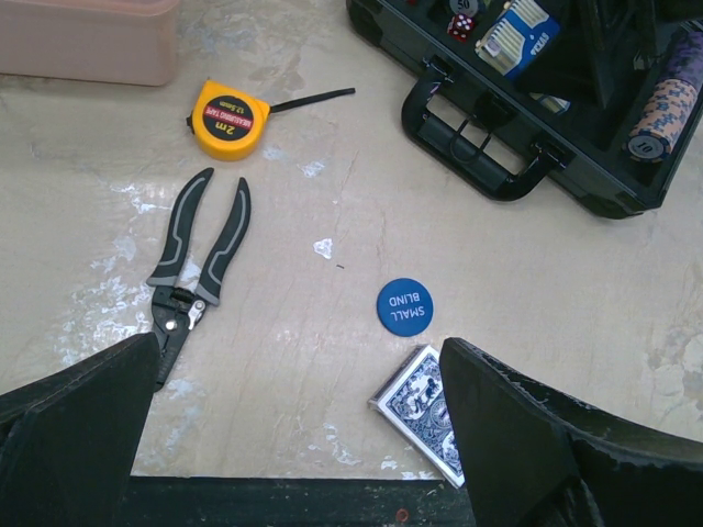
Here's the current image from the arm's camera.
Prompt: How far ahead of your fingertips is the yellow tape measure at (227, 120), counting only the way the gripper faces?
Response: The along-axis distance from the fingertips to the yellow tape measure at (227, 120) works out to 25.9 cm.

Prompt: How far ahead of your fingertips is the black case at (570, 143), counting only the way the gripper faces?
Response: The along-axis distance from the fingertips to the black case at (570, 143) works out to 26.6 cm.

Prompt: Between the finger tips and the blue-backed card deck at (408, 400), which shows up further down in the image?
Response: The blue-backed card deck at (408, 400) is further down in the image.

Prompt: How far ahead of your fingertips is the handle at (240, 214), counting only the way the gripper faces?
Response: The along-axis distance from the fingertips to the handle at (240, 214) works out to 19.9 cm.

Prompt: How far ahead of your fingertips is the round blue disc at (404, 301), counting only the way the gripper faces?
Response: The along-axis distance from the fingertips to the round blue disc at (404, 301) works out to 16.2 cm.

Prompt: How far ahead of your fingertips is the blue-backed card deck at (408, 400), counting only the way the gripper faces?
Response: The along-axis distance from the fingertips to the blue-backed card deck at (408, 400) works out to 8.6 cm.

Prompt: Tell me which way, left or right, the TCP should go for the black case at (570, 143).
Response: The side of the gripper that the black case at (570, 143) is on is the right.

